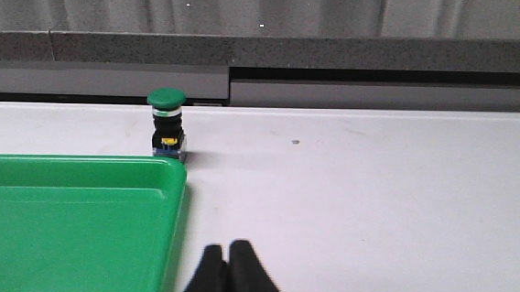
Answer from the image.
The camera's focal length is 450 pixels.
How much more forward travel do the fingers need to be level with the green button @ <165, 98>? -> Approx. 33.4 cm.
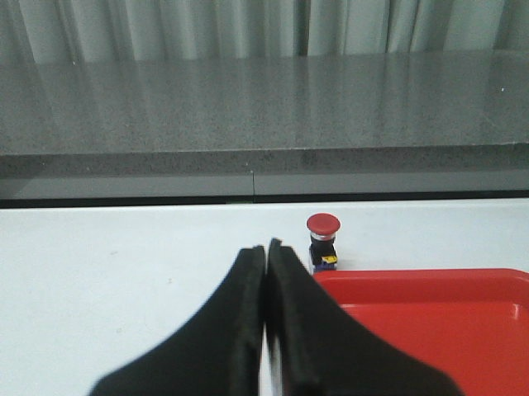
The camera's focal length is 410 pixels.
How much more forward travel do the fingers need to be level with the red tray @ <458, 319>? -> Approx. 25.0 cm.
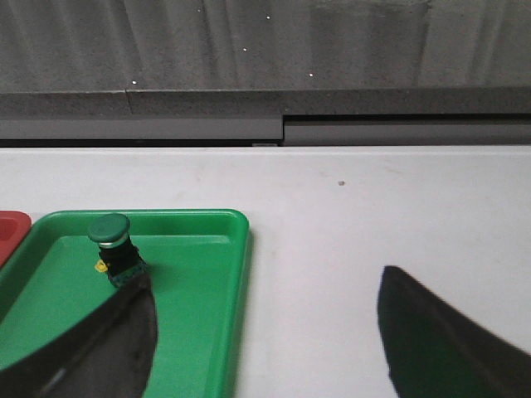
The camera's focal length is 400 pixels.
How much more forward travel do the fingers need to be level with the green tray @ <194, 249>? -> Approx. 31.4 cm.
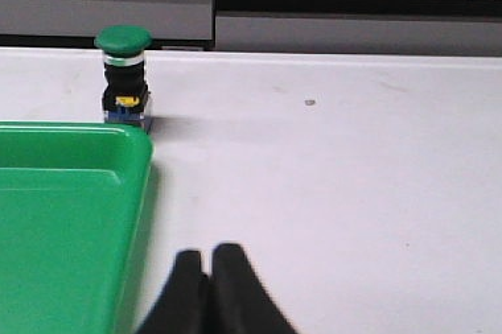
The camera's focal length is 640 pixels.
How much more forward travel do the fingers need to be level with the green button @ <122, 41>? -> Approx. 32.8 cm.
